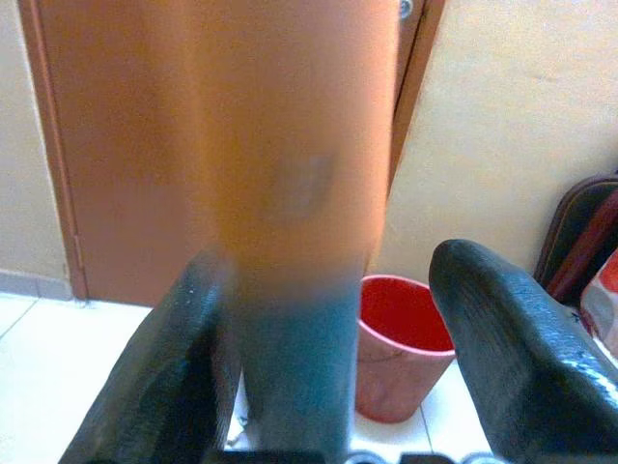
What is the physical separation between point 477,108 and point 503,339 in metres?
0.962

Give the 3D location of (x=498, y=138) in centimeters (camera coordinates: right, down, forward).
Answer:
(44.7, -22.2, 94.3)

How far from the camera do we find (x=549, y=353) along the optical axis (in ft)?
0.195

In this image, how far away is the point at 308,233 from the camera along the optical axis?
63 millimetres

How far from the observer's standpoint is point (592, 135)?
93.6cm

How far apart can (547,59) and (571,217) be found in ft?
1.218

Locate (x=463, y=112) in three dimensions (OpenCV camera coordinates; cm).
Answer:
(35.0, -27.6, 91.6)

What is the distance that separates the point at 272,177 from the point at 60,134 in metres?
1.065

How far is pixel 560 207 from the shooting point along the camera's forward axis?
0.971 metres

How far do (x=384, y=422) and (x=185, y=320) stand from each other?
107.4 centimetres

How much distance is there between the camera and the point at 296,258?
0.213 feet

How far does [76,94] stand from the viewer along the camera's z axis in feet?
2.895

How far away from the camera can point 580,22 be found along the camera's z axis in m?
0.827

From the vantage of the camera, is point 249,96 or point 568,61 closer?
point 249,96

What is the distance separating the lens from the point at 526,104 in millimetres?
905

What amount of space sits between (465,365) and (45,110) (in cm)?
108.3

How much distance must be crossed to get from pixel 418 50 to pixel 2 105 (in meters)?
0.941

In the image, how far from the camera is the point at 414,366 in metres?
0.874

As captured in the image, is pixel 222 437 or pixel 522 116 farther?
pixel 522 116

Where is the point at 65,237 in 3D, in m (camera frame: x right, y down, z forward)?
(-0.668, 0.018, 1.051)

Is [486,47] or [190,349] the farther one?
[486,47]
